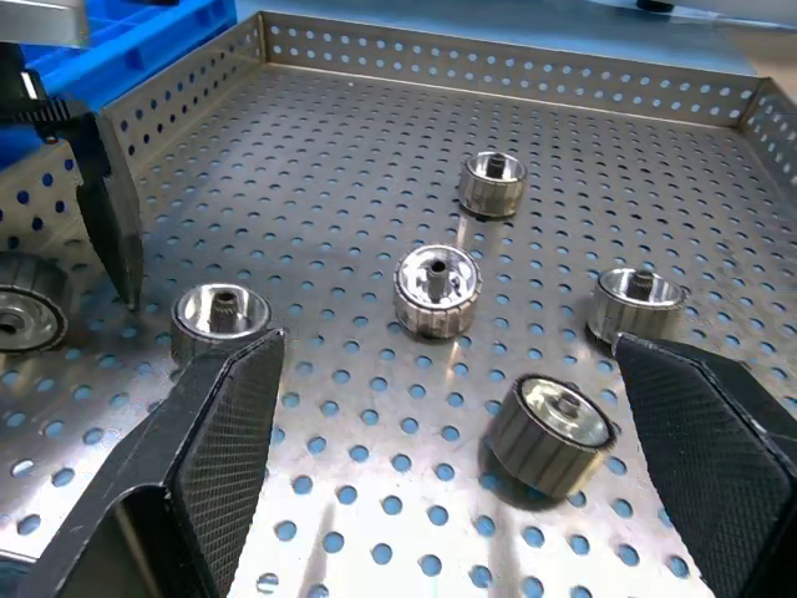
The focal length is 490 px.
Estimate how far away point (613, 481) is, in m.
0.168
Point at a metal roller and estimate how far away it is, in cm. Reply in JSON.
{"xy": [552, 436], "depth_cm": 15.1}
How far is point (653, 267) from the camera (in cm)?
25.9
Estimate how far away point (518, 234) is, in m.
0.270
